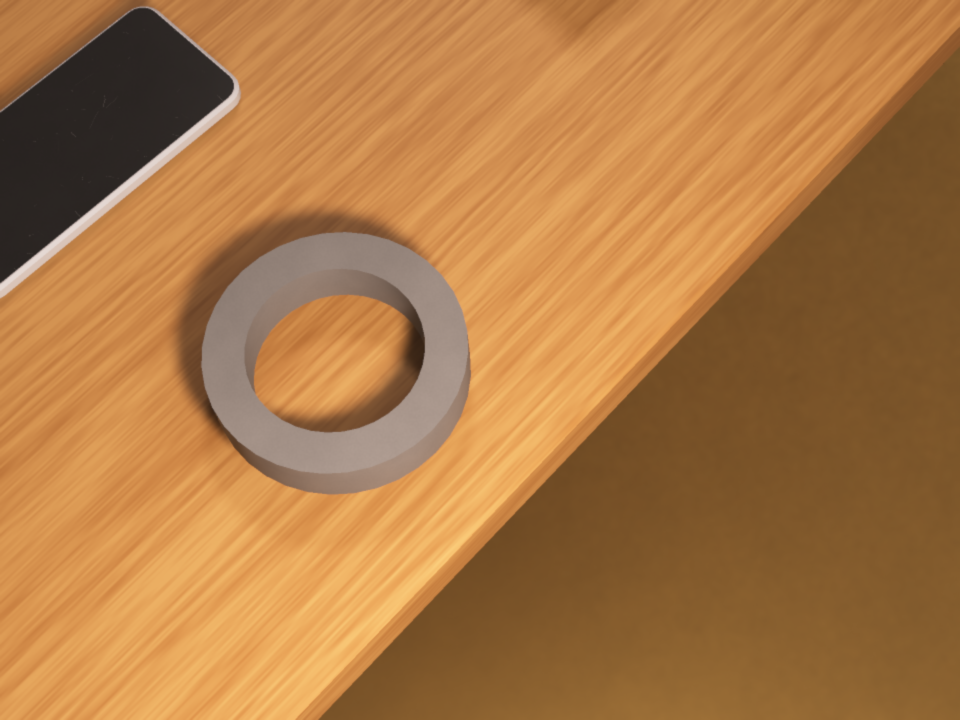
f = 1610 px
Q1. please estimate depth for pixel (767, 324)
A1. 66.2 in

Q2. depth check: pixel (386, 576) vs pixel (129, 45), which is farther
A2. pixel (129, 45)

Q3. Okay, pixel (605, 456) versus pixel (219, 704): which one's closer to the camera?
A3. pixel (219, 704)

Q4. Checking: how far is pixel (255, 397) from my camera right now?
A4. 26.3 in

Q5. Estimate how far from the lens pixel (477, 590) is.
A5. 61.9 in

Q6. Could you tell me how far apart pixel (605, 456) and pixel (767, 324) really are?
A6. 8.9 in

